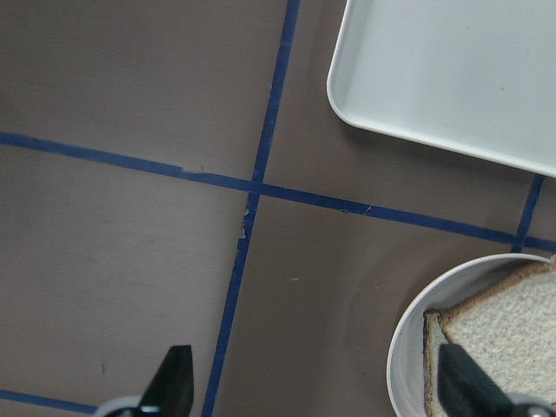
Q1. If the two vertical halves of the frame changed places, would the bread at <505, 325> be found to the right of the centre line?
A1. No.

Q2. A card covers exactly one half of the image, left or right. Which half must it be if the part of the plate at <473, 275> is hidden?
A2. Right.

